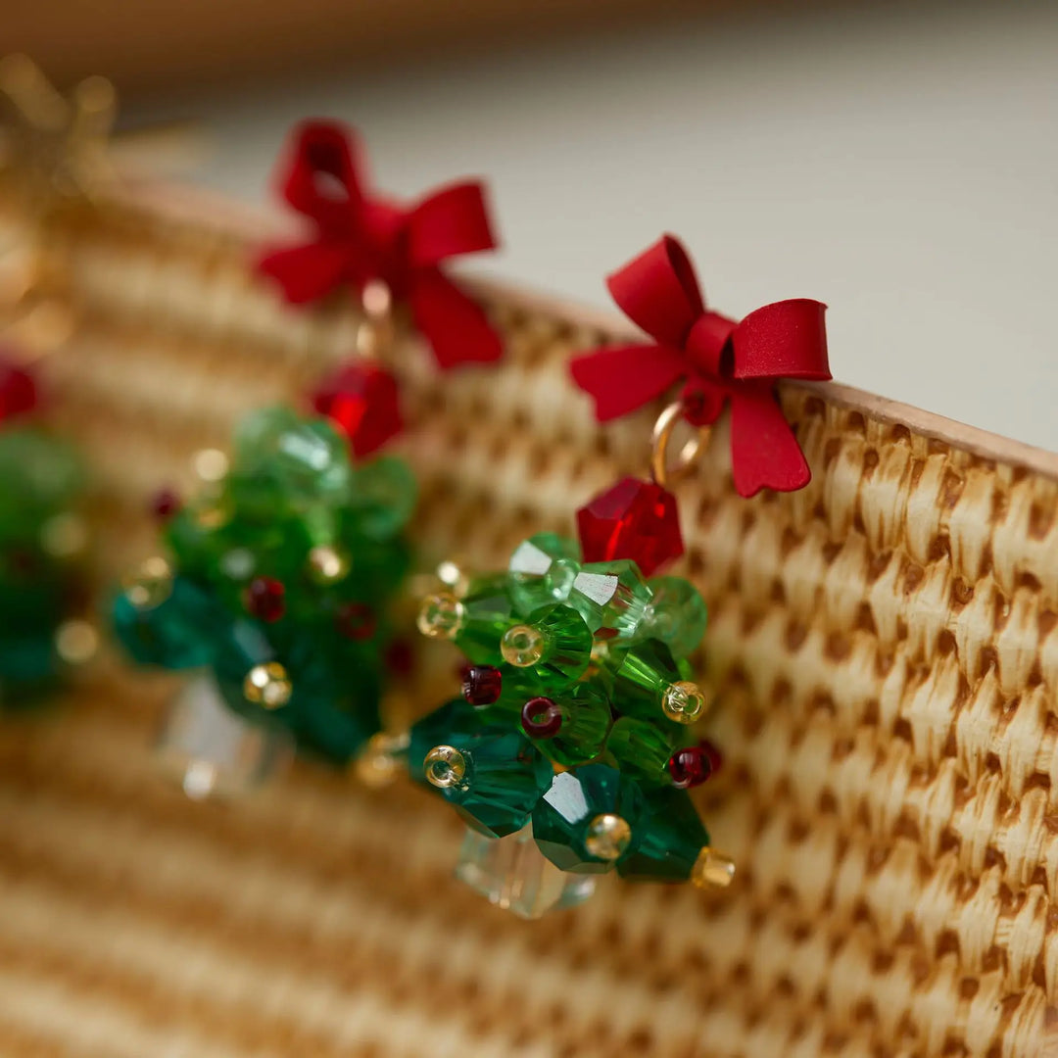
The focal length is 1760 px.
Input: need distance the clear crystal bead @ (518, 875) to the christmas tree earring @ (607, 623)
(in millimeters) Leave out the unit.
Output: 16
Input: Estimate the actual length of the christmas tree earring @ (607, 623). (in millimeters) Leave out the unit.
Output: 38
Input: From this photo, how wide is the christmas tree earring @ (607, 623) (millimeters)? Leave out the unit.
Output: 14
